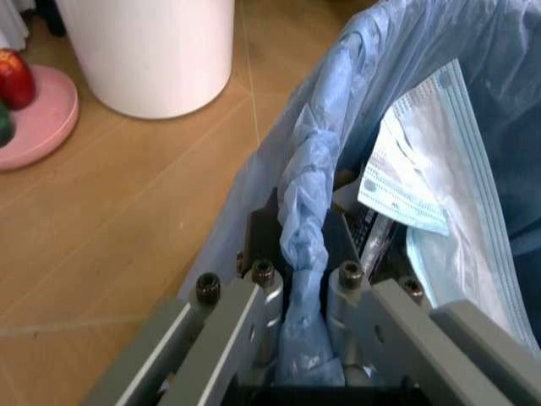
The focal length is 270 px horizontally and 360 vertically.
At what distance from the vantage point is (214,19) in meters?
0.519

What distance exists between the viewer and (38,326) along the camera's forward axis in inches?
15.82

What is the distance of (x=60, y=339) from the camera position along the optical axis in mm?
399

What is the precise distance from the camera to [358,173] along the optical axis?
0.683 ft

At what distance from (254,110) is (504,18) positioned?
534 millimetres

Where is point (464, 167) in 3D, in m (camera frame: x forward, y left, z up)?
(0.191, -0.137, 0.019)

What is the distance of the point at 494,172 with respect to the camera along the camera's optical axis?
0.193m

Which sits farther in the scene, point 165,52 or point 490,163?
point 165,52

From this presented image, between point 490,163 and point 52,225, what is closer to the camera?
point 490,163

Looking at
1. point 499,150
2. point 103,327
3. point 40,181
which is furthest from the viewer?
point 40,181

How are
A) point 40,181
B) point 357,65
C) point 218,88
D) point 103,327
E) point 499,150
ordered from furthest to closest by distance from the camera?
point 218,88, point 40,181, point 103,327, point 499,150, point 357,65

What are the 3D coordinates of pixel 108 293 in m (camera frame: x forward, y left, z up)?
(0.434, 0.255, -0.106)

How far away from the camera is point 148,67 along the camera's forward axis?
50.2 centimetres

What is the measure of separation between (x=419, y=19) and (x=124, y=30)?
466 mm

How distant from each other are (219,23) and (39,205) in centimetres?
40.9

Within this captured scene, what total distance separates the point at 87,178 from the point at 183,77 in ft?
0.753

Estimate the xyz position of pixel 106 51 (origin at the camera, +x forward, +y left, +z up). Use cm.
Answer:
(48.1, 28.7, 20.2)

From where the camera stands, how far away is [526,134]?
0.173 meters

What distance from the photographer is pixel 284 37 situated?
2.655ft

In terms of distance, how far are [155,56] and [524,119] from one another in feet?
1.676

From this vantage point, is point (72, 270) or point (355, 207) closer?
point (355, 207)

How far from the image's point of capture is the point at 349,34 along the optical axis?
13.1 cm

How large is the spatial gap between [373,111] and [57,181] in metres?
0.555
